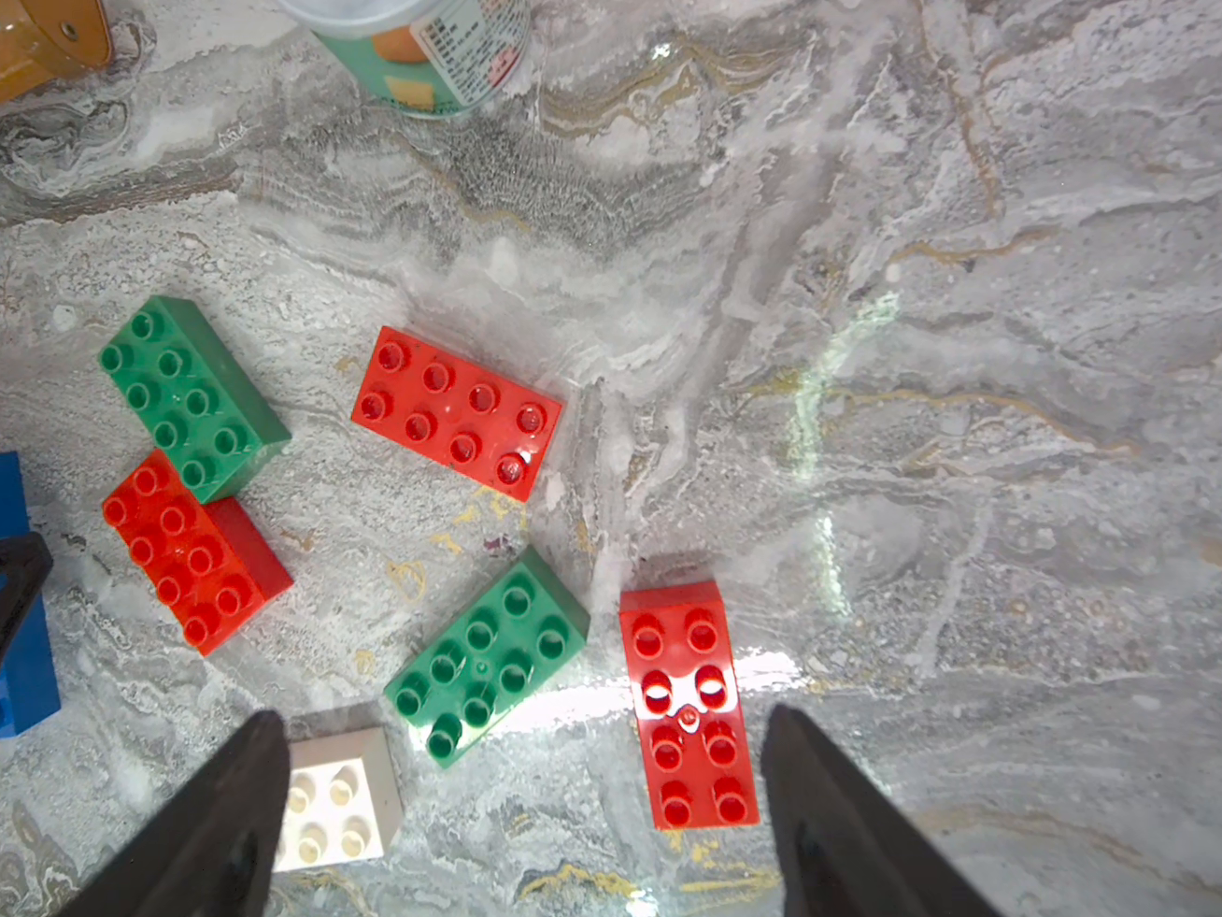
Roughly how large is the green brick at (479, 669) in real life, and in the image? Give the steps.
Real span: about 6.5 cm
Edge pixels: (418, 727), (566, 588)
Span in the image = sqrt((566 - 418)^2 + (727 - 588)^2) = 203 px
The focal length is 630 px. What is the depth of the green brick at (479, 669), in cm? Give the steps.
Distance = focal length * real span / span in the image = 630 * 6.5 / 203 = 20.2 cm
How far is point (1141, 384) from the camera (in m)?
0.184
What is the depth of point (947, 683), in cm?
19.5
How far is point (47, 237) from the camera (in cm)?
24.8
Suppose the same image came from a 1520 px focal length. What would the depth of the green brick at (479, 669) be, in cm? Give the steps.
Distance = focal length * real span / span in the image = 1520 * 6.5 / 203 = 48.7 cm
